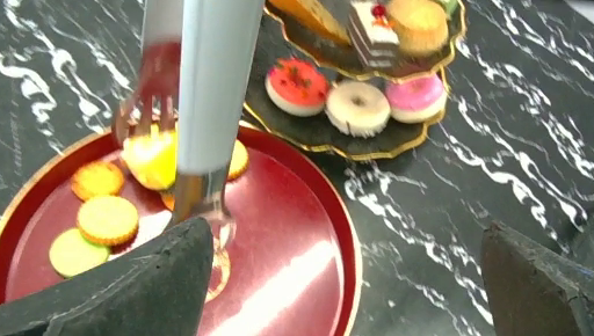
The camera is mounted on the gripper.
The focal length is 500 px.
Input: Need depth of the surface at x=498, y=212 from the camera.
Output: Approximately 53.4 centimeters.
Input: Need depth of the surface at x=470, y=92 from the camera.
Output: Approximately 62.5 centimeters.
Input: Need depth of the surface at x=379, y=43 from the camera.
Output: Approximately 41.8 centimeters.
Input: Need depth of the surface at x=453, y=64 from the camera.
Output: Approximately 64.7 centimeters.
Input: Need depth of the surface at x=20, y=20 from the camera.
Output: Approximately 58.2 centimeters.
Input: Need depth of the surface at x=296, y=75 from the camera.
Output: Approximately 54.4 centimeters.
